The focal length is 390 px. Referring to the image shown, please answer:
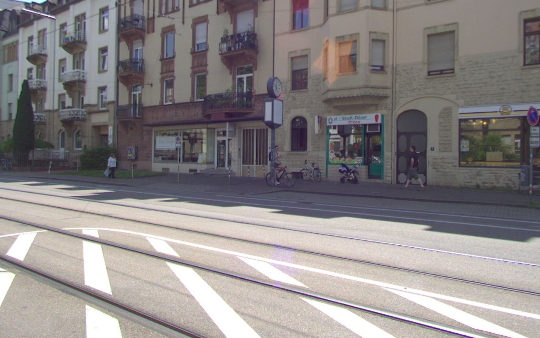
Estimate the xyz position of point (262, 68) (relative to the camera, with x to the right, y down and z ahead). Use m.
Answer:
(-0.49, -6.07, 23.80)

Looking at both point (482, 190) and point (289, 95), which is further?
point (289, 95)

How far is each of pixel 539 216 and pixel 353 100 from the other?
1004 cm

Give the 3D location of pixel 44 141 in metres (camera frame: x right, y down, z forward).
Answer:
(-23.55, -2.81, 39.79)

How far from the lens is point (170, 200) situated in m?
13.8

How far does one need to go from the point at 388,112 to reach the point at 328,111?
3.30 meters

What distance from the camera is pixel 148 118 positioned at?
30.4 metres

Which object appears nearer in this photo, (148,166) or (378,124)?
(378,124)

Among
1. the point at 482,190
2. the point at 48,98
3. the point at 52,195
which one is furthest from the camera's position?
the point at 48,98

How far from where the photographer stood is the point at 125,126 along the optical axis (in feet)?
104

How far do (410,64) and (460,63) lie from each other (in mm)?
2224

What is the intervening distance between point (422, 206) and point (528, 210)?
122 inches

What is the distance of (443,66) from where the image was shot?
18.0 meters

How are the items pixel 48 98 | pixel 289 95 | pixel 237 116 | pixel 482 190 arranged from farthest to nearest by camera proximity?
pixel 48 98, pixel 237 116, pixel 289 95, pixel 482 190

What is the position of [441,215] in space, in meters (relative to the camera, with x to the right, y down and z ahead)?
(5.10, 1.33, 11.65)

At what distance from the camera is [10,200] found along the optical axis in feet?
39.8

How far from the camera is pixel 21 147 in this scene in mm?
31677

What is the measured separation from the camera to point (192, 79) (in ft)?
90.0

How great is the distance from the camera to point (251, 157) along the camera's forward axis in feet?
81.2

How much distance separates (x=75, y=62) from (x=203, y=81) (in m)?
16.2

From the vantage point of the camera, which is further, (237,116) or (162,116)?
(162,116)

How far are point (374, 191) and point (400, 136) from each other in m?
3.96

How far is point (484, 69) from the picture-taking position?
55.4 ft
